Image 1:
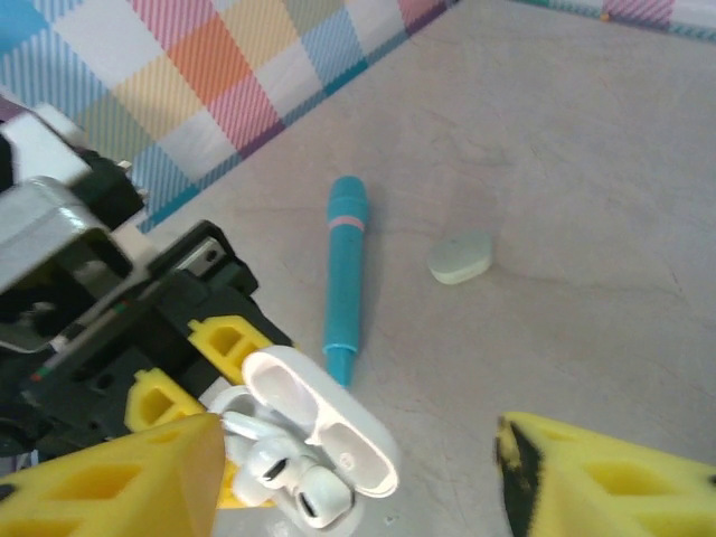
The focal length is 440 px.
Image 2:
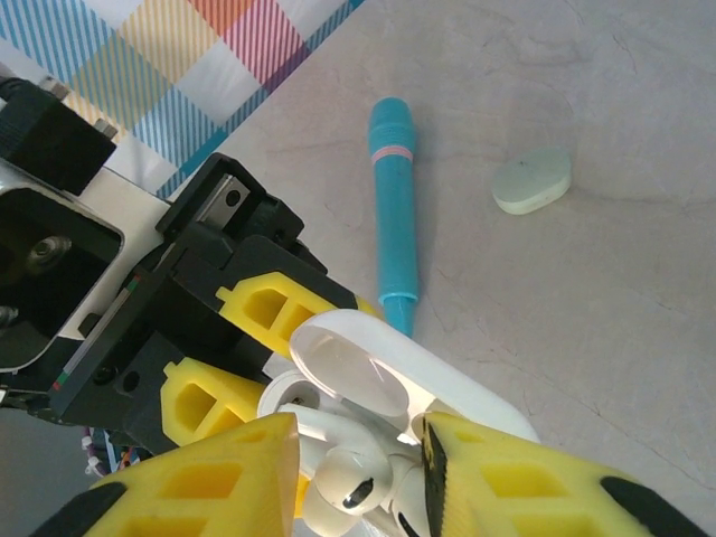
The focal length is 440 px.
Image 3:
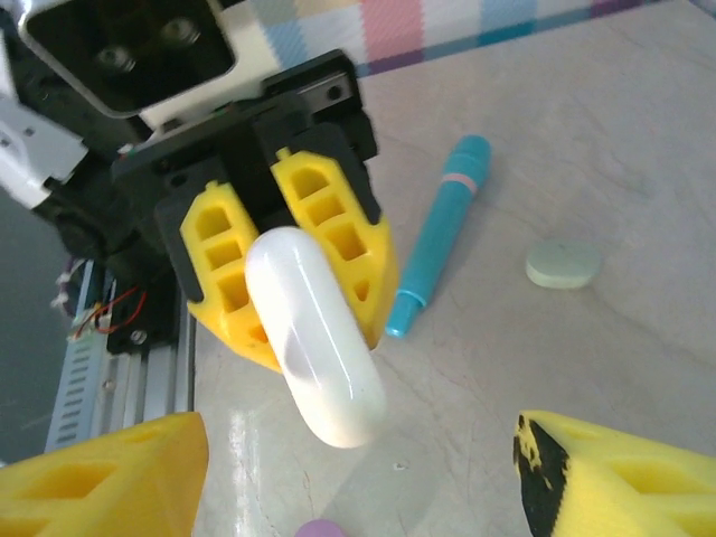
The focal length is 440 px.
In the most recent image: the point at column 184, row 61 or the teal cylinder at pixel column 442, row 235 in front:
The point at column 184, row 61
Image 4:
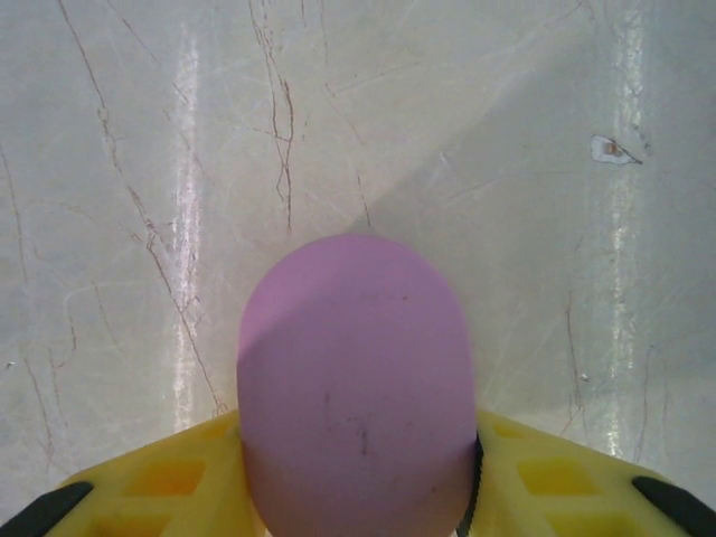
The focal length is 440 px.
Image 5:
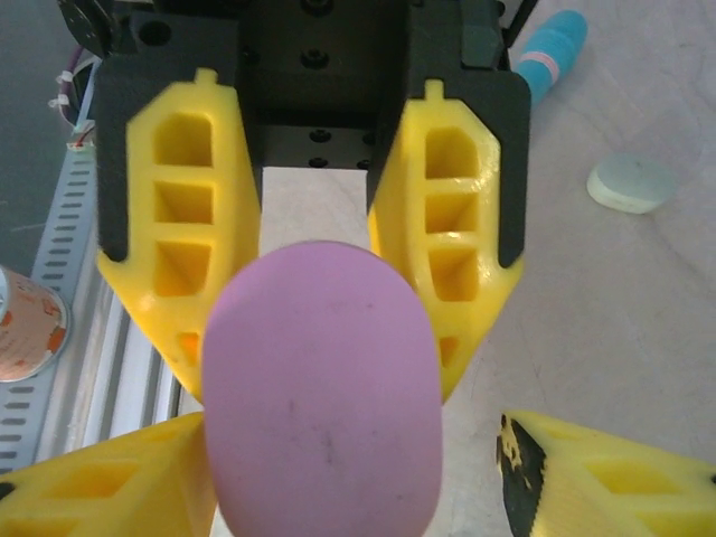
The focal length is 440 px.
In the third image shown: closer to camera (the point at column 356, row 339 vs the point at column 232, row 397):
The point at column 356, row 339
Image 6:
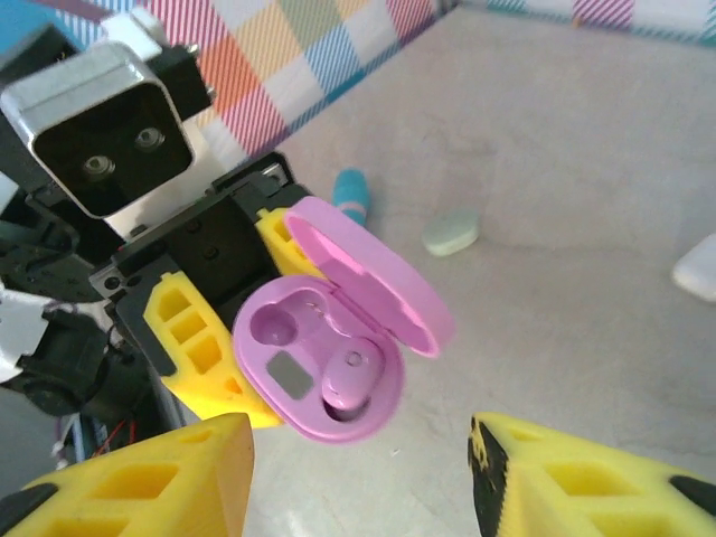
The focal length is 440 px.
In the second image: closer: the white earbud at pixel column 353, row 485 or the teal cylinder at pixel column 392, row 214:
The white earbud
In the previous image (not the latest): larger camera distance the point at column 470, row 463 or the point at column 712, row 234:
The point at column 712, row 234
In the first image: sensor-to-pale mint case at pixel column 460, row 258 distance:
15.3 in
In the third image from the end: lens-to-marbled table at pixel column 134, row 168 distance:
3.8 in
